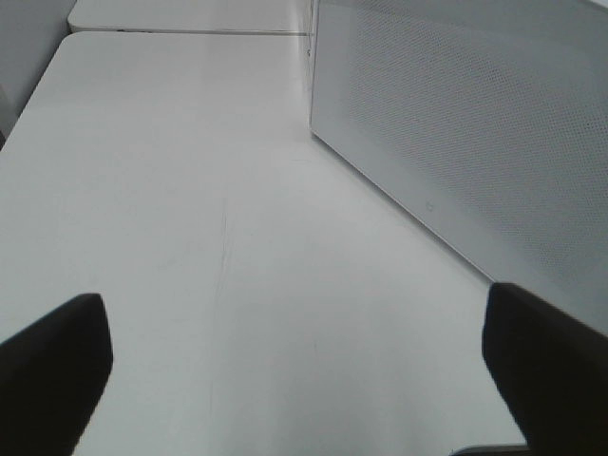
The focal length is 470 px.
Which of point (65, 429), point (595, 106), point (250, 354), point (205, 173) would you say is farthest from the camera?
point (205, 173)

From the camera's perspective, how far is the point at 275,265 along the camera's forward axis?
0.423 metres

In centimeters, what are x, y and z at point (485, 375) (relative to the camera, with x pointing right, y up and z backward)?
(13.9, -12.8, -35.9)

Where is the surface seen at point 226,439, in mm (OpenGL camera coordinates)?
(-52, -160, -325)

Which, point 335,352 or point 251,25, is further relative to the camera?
point 251,25

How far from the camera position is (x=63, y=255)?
0.428 meters

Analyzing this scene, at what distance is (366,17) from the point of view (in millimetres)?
405

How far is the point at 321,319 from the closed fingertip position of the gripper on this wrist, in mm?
274

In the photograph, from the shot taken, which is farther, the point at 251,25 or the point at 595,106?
the point at 251,25

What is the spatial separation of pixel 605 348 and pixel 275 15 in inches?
28.80

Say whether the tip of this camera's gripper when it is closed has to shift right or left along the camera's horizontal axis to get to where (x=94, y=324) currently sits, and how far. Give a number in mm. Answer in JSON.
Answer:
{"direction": "left", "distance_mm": 49}

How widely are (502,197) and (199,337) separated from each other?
263 mm

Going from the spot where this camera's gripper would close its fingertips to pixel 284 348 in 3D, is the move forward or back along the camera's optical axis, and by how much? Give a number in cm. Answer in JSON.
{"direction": "forward", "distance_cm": 25.0}

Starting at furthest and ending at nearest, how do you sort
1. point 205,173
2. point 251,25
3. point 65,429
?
point 251,25, point 205,173, point 65,429

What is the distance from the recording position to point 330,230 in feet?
1.480

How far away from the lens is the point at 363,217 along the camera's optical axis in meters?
0.462

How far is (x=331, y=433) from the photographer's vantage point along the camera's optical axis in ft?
1.079

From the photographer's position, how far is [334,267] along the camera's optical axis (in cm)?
42.3

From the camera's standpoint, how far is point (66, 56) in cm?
65.2

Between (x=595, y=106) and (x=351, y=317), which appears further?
(x=351, y=317)

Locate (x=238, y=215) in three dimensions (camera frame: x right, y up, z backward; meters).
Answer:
(-0.063, -0.008, -0.463)

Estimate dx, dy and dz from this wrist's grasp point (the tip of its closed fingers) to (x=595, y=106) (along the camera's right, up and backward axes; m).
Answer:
(0.175, 0.092, -0.162)

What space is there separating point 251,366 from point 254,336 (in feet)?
0.079

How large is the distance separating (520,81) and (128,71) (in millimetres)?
499

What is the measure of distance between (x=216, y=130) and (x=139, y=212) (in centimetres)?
14.1

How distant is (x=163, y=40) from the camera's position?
26.88 inches

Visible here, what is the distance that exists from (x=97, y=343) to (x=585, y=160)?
0.303 metres
